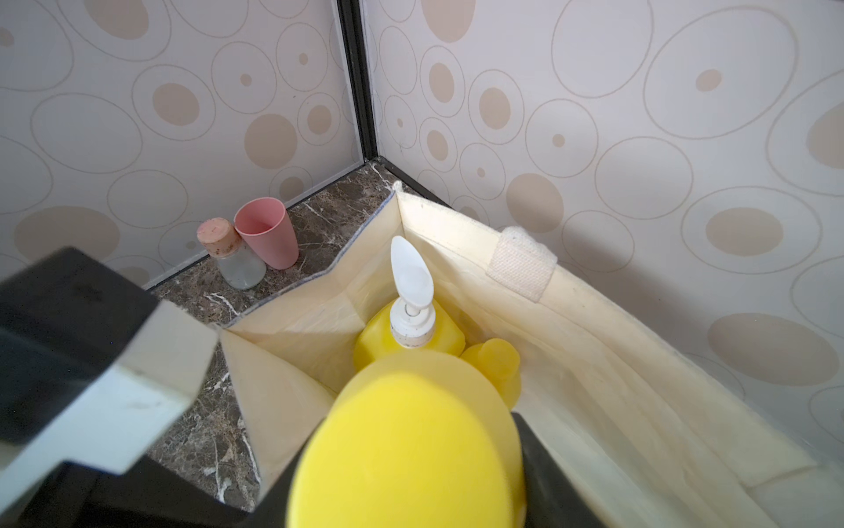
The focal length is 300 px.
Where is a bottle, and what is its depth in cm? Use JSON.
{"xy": [241, 266], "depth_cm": 48.1}
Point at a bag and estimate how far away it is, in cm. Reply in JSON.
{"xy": [663, 449], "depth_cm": 18.4}
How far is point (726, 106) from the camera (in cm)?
27.8
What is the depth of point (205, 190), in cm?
55.2
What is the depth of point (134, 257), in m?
0.53
